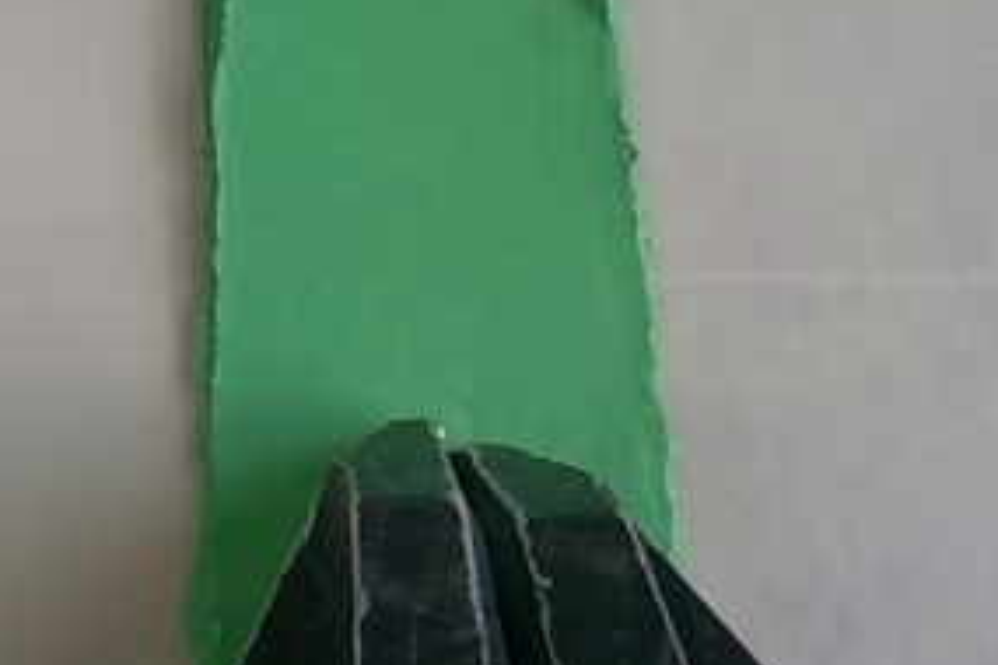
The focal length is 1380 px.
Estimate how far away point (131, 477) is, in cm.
10.4
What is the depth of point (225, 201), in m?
0.113
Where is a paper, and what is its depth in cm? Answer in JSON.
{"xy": [425, 215], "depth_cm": 11.4}
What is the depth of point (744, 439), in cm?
11.0
